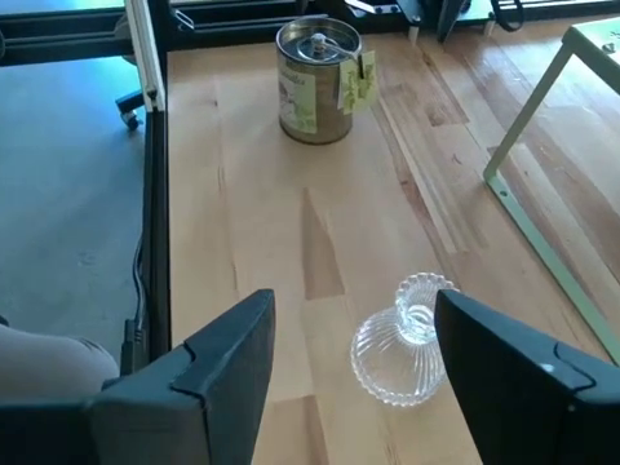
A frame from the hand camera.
Estimate how far the surface at <227, 251> lies from the surface at <258, 160> in the physical scene. Tell me briefly. About 10.6cm.
Tell me the distance from the camera to the surface at <110, 333>. Tell me briefly. It's 117.0cm away.
From this vantage point, how far off is the surface at <195, 358>? Tell me briefly. Maybe 6.9cm.
the depth at the surface at <292, 398>? Tell me briefly. Roughly 28.7cm from the viewpoint.
From the surface at <110, 333>, how far is the surface at <195, 358>? Tell me briefly. Roughly 125.0cm.
camera distance: the surface at <56, 273> less than the surface at <227, 251>? No
Estimate how far from the lens the surface at <258, 160> is. Tell me briefly. Looks like 41.2cm.
